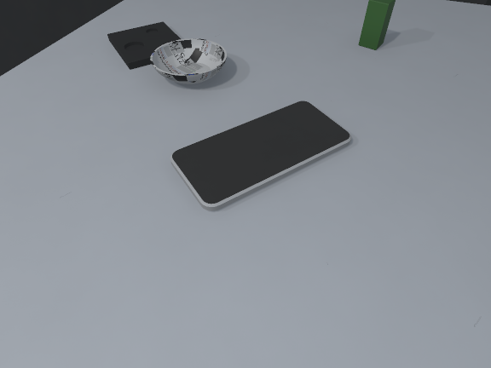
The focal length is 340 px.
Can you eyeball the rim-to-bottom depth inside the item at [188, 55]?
2.1 centimetres.
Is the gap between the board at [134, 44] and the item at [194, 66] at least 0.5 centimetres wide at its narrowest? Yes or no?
Yes.
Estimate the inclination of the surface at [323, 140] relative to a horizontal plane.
0°.
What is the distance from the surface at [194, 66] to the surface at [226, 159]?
17.8 centimetres.
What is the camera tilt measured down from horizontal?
48°.
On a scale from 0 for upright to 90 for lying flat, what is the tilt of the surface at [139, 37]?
89°.
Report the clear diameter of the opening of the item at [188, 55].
8.2 centimetres.
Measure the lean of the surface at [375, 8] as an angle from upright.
0°.
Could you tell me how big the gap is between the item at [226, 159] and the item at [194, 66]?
8.0 centimetres.
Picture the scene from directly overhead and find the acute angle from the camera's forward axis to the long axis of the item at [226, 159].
58°.
